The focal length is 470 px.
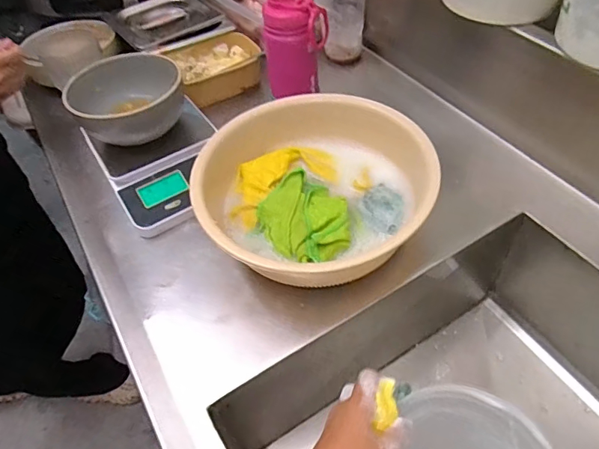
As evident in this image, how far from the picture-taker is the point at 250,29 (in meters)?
0.849

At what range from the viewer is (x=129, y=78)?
76.4 centimetres

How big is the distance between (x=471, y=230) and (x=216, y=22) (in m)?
0.578

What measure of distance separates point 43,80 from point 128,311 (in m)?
0.455

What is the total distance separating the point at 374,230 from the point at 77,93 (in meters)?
0.438

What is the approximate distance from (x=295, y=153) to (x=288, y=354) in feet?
0.843

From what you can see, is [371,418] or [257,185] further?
[257,185]

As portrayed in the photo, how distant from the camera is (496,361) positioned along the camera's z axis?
2.188 feet

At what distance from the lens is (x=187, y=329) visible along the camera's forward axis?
1.668ft

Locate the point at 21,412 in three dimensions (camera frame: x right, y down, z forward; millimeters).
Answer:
(-809, 549, 1410)

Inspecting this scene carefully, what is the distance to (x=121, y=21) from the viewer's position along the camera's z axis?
0.894 metres

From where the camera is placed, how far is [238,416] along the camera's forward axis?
0.526m

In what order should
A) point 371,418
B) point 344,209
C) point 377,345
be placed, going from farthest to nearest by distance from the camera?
point 377,345 → point 344,209 → point 371,418

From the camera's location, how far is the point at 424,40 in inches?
33.27

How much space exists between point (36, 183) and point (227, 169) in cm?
69.8

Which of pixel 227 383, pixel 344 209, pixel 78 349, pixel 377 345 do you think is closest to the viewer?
pixel 227 383

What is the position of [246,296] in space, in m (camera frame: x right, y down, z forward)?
(-0.059, 0.081, 0.531)

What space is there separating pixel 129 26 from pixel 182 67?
0.614 feet

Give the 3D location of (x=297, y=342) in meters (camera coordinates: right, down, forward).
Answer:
(-0.002, 0.123, 0.491)

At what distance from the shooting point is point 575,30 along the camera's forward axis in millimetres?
489

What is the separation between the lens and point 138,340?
501mm

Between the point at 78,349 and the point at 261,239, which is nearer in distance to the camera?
the point at 261,239

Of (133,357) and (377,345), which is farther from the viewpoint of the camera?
(377,345)
